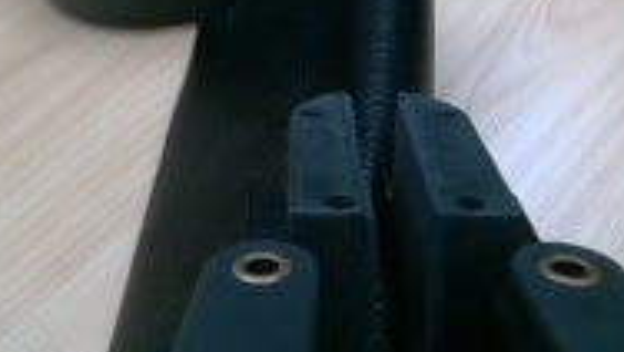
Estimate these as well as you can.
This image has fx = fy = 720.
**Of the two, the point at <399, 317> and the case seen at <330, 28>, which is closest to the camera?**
The point at <399, 317> is the nearer one.

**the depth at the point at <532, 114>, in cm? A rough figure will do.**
Estimated at 21 cm.

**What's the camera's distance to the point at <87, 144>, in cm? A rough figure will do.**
The camera is 24 cm from the point at <87, 144>.

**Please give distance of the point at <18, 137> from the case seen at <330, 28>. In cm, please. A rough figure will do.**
Around 13 cm, point to point.

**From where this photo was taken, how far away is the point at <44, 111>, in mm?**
Close to 257 mm.

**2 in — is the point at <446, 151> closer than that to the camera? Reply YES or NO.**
NO.

